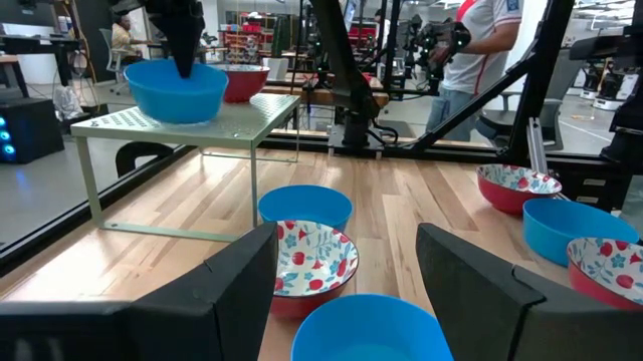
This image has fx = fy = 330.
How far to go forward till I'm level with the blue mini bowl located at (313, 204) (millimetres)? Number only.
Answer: 321
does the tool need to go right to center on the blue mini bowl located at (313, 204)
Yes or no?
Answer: No.
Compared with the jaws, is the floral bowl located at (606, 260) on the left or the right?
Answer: right
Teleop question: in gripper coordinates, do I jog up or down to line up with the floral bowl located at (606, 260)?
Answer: down
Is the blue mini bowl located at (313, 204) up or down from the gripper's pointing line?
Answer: down
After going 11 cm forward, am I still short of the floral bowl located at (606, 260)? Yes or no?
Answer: Yes.
